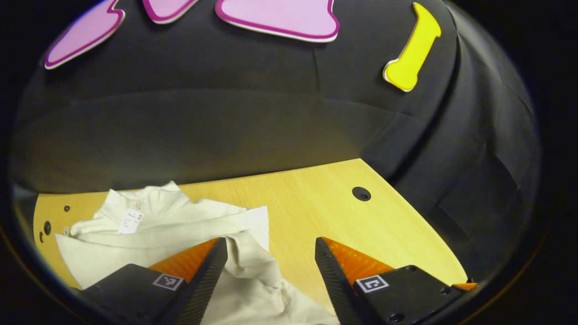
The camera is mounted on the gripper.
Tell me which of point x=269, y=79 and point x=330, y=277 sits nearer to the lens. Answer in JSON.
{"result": "point x=330, y=277"}
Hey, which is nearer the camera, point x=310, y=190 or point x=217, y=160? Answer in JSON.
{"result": "point x=217, y=160"}
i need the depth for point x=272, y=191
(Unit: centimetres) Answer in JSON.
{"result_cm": 36.6}
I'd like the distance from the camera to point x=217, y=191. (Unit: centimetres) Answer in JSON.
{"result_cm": 33.1}
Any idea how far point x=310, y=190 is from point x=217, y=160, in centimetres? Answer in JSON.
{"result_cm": 21.3}
